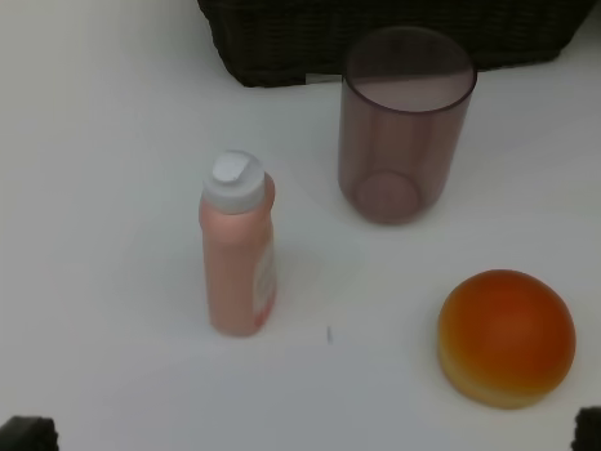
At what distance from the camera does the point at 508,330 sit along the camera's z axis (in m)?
0.369

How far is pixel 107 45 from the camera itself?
55.4 centimetres

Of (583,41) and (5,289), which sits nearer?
(5,289)

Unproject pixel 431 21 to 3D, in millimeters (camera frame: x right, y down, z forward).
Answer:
(82, -129, 500)

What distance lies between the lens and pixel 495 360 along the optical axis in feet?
1.211

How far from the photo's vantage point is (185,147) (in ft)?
1.637

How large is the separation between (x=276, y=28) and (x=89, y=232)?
0.554ft

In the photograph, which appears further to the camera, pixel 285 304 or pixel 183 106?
pixel 183 106

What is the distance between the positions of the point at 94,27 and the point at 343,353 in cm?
31.0

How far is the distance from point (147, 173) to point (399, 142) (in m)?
0.169

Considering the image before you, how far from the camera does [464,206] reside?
18.79 inches

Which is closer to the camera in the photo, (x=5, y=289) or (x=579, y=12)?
(x=5, y=289)

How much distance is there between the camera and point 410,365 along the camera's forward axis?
0.409 m

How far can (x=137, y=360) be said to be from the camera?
405 mm

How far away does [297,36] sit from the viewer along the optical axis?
1.631 feet

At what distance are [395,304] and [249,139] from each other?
5.92 inches

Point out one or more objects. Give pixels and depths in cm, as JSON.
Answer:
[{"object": "pink bottle", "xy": [239, 249], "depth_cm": 35.1}]

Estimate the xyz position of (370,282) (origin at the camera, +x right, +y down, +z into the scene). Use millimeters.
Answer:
(40, 32, 440)
